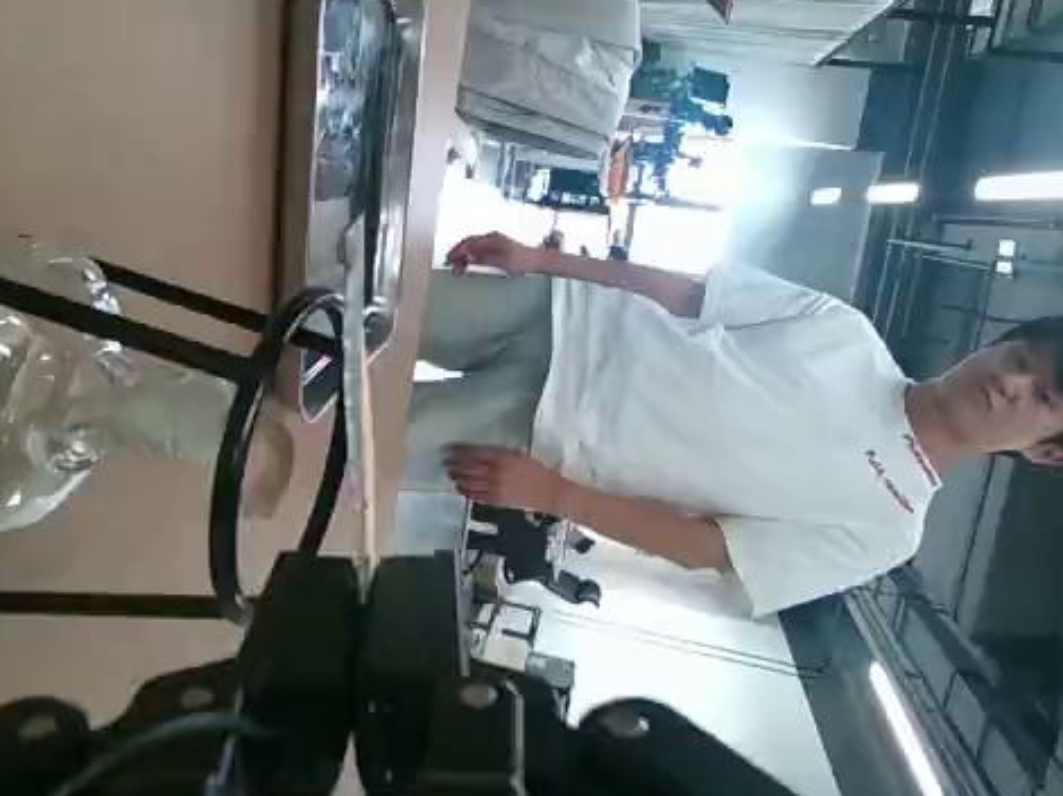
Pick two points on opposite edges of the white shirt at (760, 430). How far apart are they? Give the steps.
Physical size ~ 58.5 cm
Edge pixels: (554, 282), (918, 543)
Size in pixels = sqrt((918 - 554)**2 + (543 - 282)**2) = 448 px
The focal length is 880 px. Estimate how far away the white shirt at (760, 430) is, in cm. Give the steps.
Depth = focal length * physical size / size in pixels = 880 * 58.5 / 448 = 114.9 cm
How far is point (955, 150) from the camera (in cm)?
515.9
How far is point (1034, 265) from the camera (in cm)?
434.0
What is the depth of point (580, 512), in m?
1.153
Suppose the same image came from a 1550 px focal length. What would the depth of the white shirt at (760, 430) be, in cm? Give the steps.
Depth = focal length * physical size / size in pixels = 1550 * 58.5 / 448 = 202.4 cm
